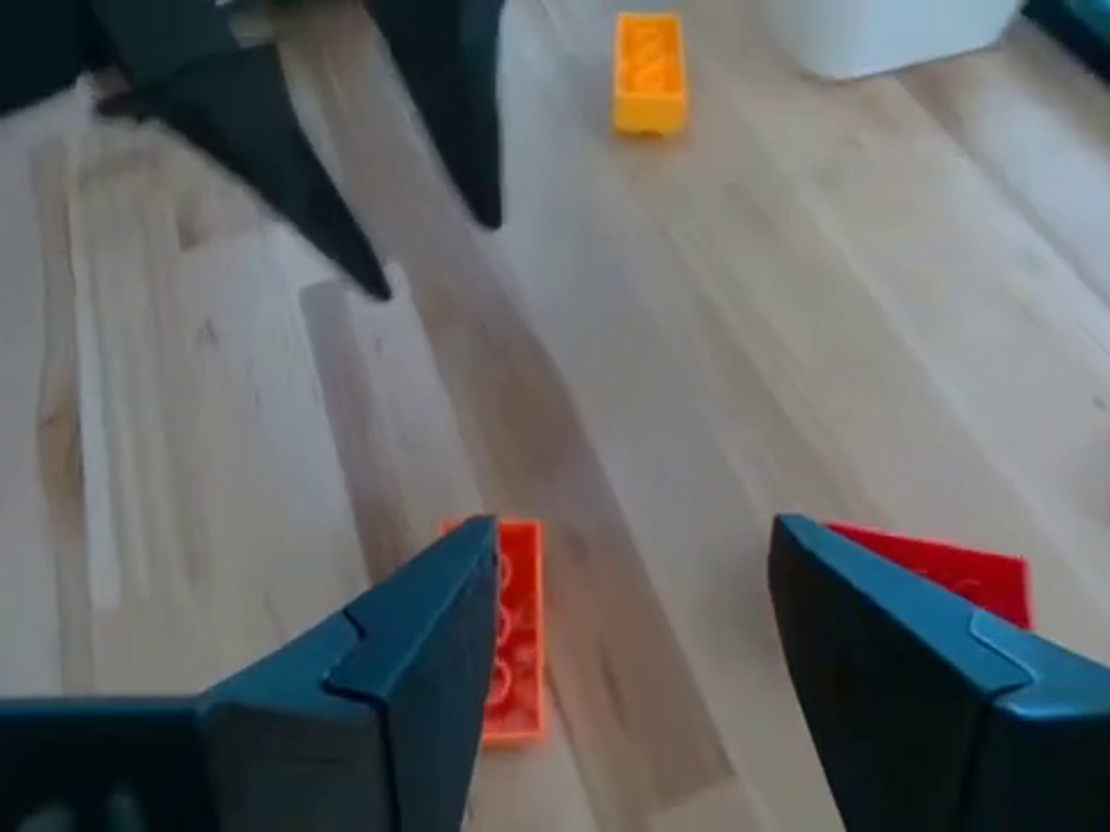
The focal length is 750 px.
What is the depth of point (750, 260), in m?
0.325
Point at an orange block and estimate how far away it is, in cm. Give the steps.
Position in the image: (514, 701)
Endpoints: (514, 521), (514, 743)
Size in pixels = 743 - 521 = 222 px
Physical size ≈ 6.5 cm
Distance from the camera = focal length · physical size / size in pixels = 750 · 6.5 / 222 = 22.0 cm
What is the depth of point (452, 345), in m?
0.300
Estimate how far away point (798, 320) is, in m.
0.309
